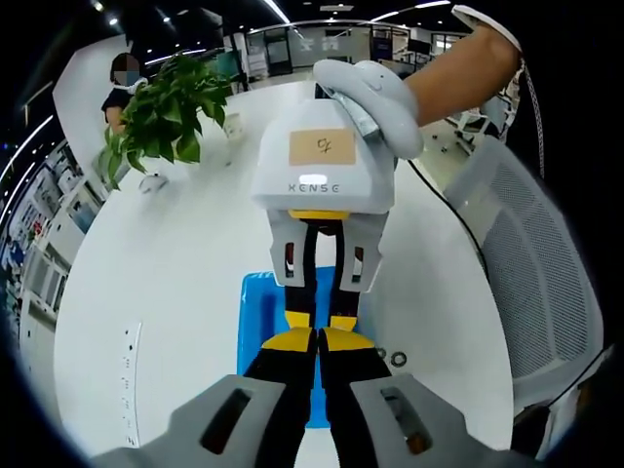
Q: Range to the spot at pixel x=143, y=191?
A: around 475 mm
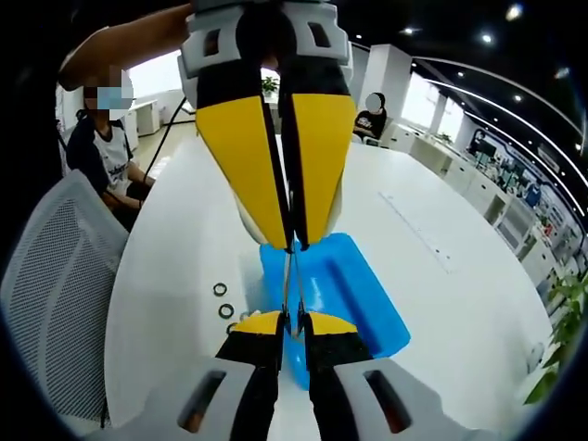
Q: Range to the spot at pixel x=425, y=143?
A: around 2316 mm
